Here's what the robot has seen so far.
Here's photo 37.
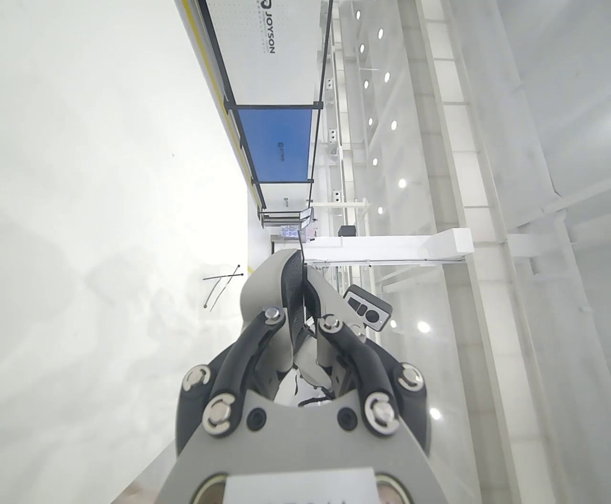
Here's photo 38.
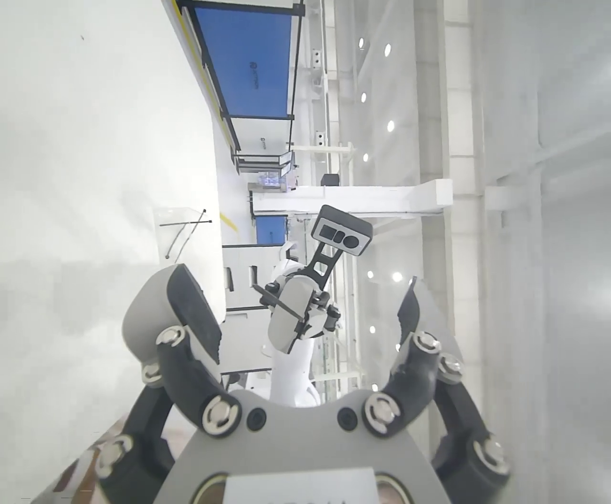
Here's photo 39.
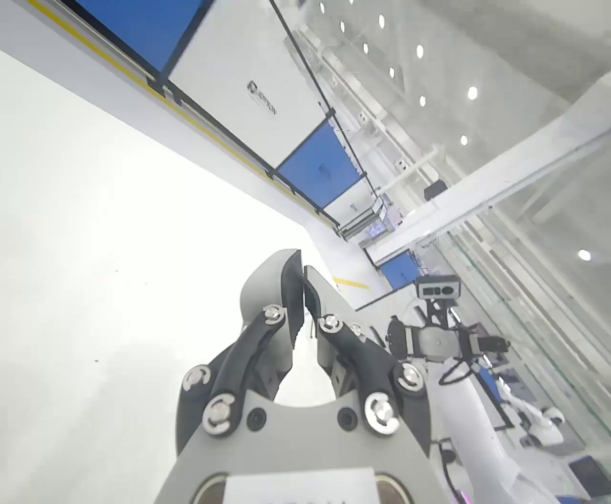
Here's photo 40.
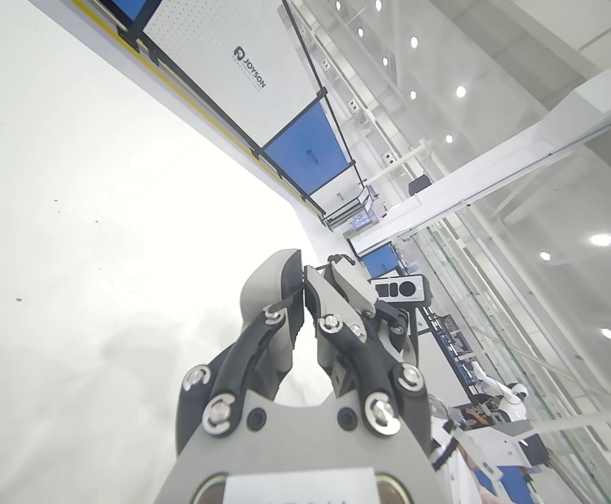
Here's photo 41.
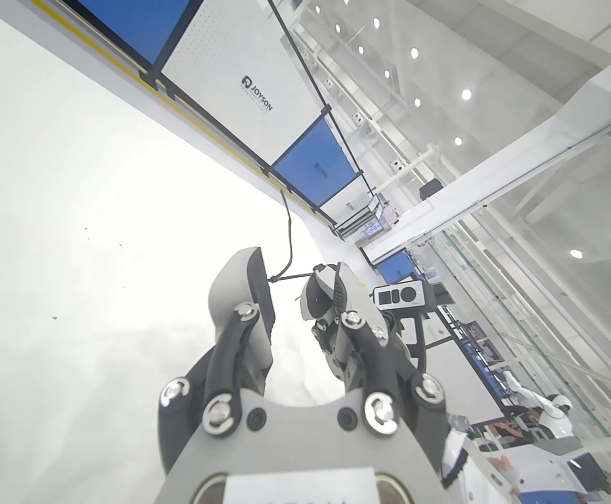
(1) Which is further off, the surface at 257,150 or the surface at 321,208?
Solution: the surface at 321,208
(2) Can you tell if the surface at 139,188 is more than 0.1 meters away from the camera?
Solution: yes
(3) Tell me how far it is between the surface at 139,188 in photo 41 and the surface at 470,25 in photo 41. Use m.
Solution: about 4.76 meters
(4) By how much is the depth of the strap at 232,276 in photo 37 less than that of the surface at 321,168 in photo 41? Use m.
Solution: 1.83 meters
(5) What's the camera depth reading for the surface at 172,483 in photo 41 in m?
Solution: about 0.05 meters
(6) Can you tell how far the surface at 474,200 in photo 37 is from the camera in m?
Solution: about 3.20 meters
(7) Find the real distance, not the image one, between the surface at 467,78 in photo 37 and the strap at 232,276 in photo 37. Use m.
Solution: about 5.13 meters
